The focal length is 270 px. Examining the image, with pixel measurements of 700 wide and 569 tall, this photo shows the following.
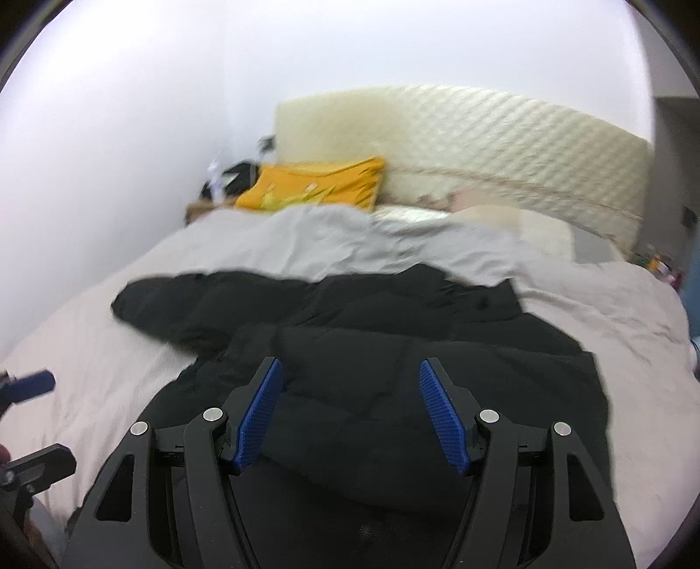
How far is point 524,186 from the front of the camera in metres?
0.785

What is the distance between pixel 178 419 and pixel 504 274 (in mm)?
608

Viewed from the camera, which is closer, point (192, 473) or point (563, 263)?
point (192, 473)

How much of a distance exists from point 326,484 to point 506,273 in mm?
510

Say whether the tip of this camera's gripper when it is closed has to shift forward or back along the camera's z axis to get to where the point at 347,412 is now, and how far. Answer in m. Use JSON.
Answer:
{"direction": "forward", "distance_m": 0.084}

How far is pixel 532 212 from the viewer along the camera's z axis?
0.655 meters

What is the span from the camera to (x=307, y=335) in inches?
11.45

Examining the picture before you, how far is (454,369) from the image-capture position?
8.80 inches

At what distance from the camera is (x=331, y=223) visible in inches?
25.89

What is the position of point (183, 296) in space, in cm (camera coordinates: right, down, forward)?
(-29.3, 0.7, 41.6)

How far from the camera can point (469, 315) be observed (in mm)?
373

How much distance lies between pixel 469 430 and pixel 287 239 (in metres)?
0.615

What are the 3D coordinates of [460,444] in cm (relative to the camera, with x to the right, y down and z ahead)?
(3.3, 4.5, 6.5)

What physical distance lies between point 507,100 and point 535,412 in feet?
3.400

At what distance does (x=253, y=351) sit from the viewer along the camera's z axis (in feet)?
0.898

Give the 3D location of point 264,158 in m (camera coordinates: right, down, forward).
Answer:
(-0.494, -0.794, 1.403)

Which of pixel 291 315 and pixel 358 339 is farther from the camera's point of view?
pixel 291 315

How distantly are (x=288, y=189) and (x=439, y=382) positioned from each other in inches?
42.88

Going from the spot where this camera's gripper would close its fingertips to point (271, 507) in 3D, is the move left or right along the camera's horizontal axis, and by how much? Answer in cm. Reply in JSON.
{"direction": "left", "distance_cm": 6.6}

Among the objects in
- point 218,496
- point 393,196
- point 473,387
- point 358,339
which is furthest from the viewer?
point 393,196

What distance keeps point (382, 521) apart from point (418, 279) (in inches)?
14.15

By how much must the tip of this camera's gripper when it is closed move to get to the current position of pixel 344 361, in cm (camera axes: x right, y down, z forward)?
(-0.5, 3.0, 12.2)

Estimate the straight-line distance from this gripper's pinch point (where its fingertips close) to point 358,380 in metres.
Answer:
0.112

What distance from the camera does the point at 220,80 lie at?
1.147m

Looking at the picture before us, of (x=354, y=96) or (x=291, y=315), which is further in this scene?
(x=354, y=96)

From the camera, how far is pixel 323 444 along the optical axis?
19.1cm

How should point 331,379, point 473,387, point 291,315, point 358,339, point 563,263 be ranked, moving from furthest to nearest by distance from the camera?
point 563,263 > point 291,315 > point 358,339 > point 331,379 > point 473,387
